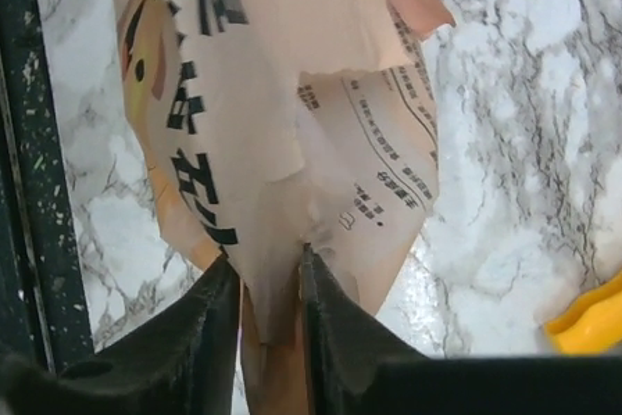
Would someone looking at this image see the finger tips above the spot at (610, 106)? No
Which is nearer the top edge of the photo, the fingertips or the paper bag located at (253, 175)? The paper bag located at (253, 175)
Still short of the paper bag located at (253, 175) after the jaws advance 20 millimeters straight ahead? No
